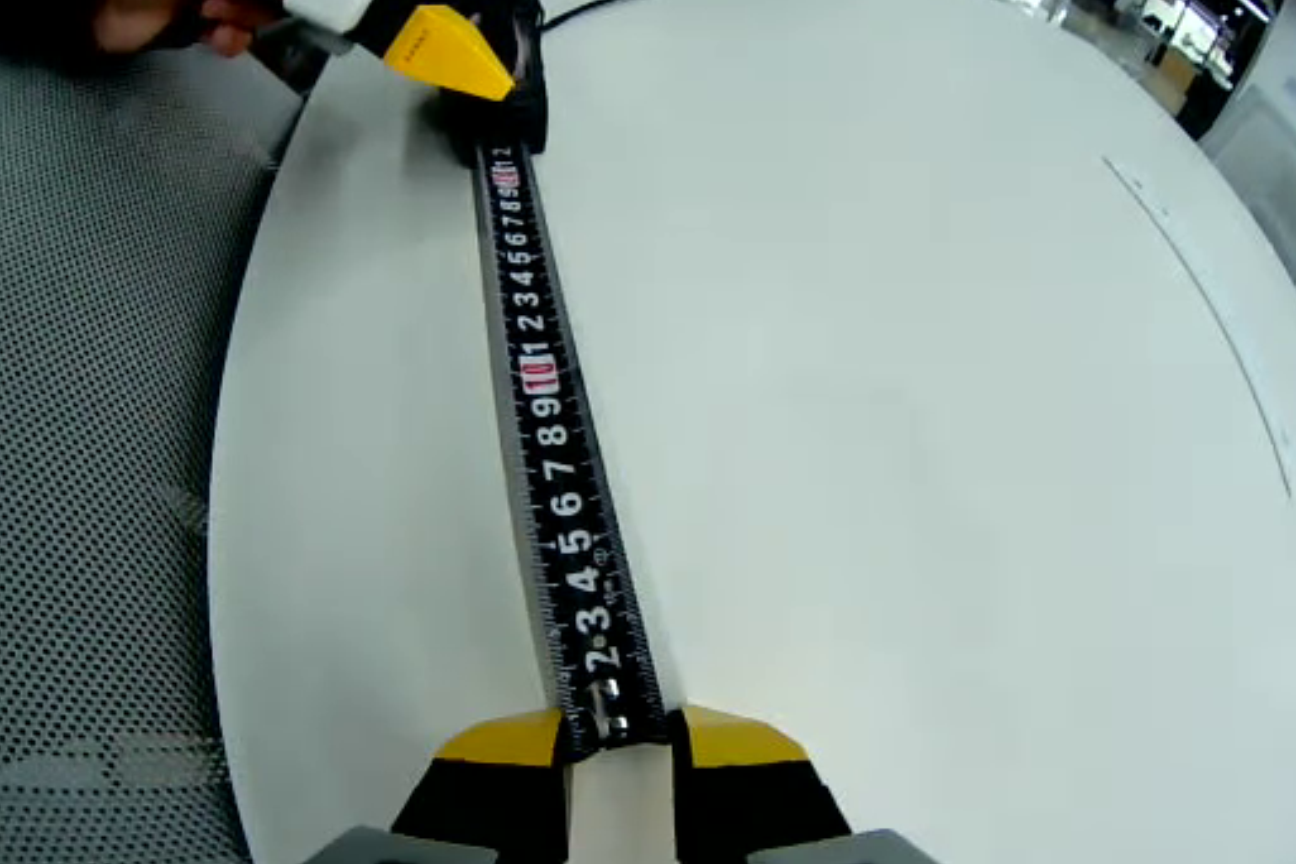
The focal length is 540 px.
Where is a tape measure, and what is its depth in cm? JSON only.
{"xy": [582, 594], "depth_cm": 12.9}
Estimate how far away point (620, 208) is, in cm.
19.4
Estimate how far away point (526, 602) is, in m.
0.140
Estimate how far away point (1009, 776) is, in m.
0.110
